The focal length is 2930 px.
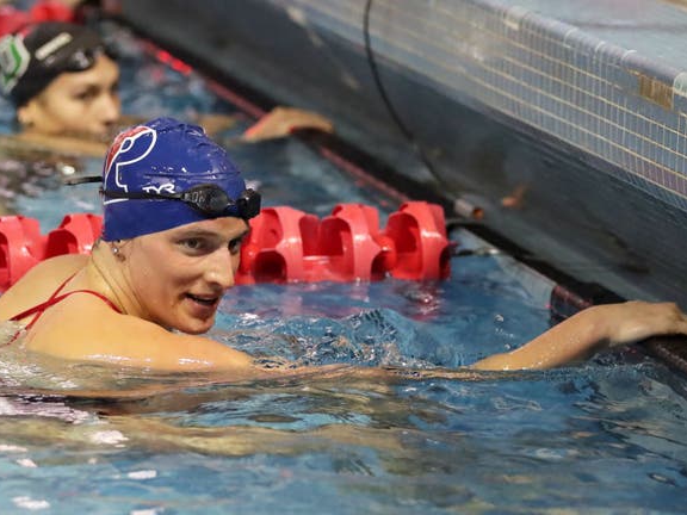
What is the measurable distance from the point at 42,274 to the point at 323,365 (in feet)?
2.72

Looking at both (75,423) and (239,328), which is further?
(239,328)

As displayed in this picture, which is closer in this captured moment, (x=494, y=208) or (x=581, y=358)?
(x=581, y=358)

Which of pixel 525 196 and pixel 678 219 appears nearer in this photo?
pixel 678 219

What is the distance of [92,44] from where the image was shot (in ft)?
43.4

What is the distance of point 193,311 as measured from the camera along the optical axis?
7281mm

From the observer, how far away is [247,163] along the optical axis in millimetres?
13371

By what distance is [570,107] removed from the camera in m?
9.79

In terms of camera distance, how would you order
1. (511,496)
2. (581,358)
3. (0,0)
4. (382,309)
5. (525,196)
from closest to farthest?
(511,496) < (581,358) < (382,309) < (525,196) < (0,0)

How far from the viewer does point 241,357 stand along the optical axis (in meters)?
7.35

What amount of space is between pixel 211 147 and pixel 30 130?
6385 mm

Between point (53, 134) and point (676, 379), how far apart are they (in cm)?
605

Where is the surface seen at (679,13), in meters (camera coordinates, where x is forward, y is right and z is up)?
(9.94, 1.14, 0.83)

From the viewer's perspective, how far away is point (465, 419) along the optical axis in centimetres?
735

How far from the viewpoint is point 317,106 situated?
51.0ft

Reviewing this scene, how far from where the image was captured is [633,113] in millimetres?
8948

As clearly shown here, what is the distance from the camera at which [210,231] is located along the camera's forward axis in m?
7.18

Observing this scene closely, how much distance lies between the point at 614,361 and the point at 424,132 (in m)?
5.38

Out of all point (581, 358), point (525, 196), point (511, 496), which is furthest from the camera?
point (525, 196)

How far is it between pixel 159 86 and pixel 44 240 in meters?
6.52

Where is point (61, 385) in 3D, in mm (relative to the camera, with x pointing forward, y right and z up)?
(7164, -690, -314)

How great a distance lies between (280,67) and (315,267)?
6383 mm

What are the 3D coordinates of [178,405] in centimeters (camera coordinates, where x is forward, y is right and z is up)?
(714, -40, -36)
